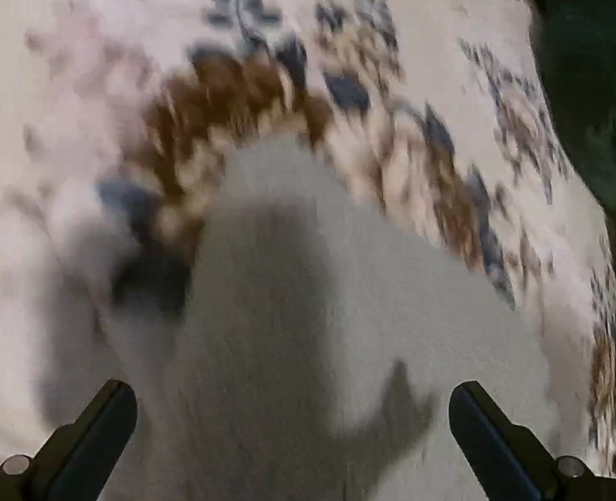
the cream rug at column 0, row 157 z-depth (m) = 0.15
3D distance between the spot at column 67, row 299 and the cream rug at column 0, row 157 (m) = 0.09
camera range to the spot at column 535, row 113 (m) = 0.47
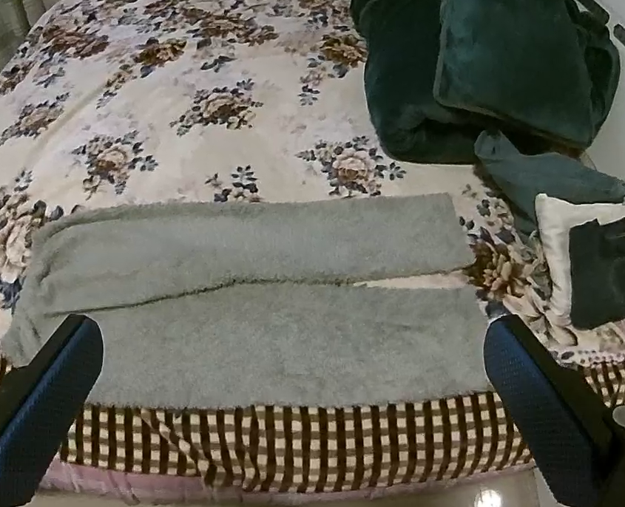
the pants at column 253, row 284 z-depth (m) = 0.82
3D distance between the spot at column 350, row 120 and the pants at column 253, row 284 (m) = 0.52
camera range to the spot at column 290, row 84 (m) = 1.16
